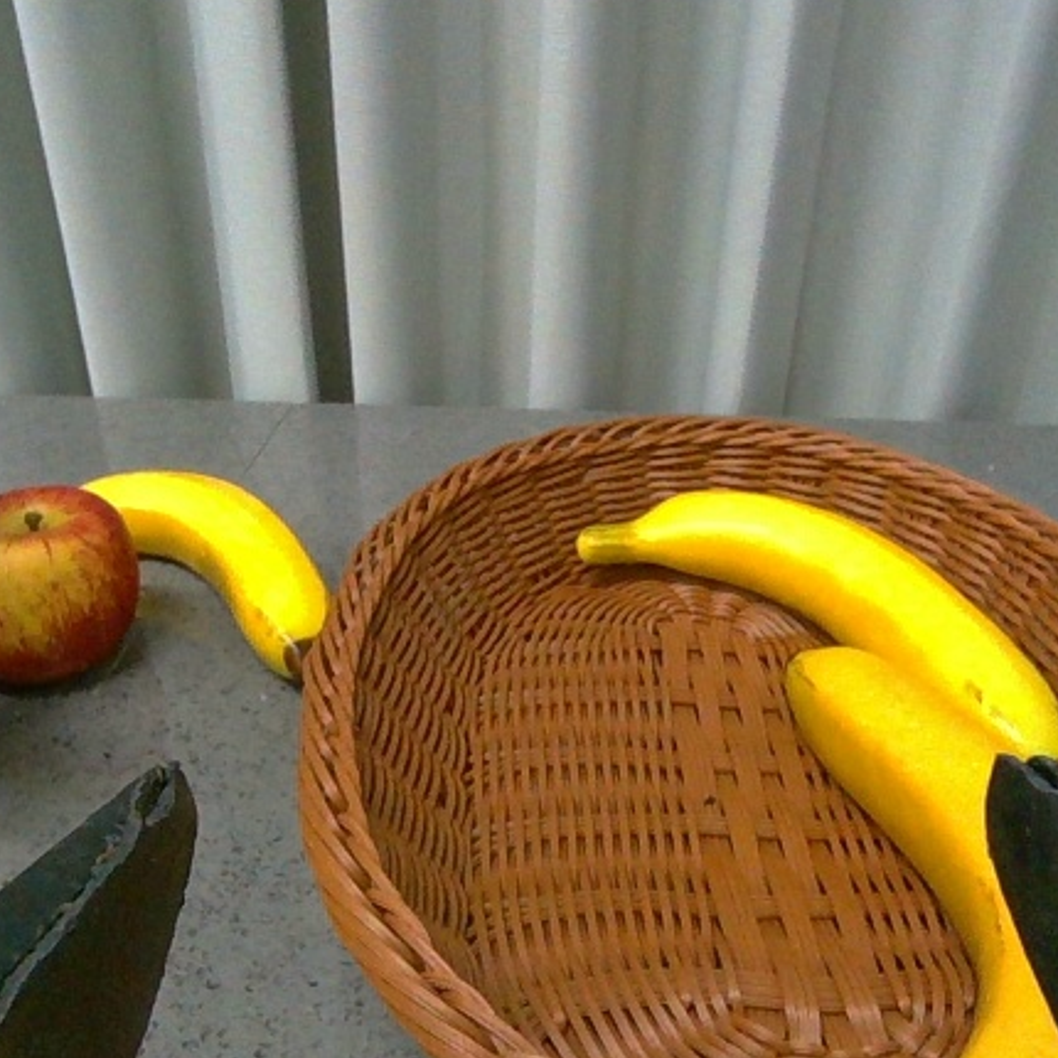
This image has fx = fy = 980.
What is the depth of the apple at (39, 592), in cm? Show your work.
Actual size: about 7.2 cm
Opposite edges: (7, 493), (68, 678)
Apparent size = sqrt((68 - 7)^2 + (678 - 493)^2) = 195 px
Depth = focal length * actual size / apparent size = 980 * 7.2 / 195 = 36.2 cm
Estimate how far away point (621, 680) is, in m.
0.359
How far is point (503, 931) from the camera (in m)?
0.263
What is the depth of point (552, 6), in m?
0.525
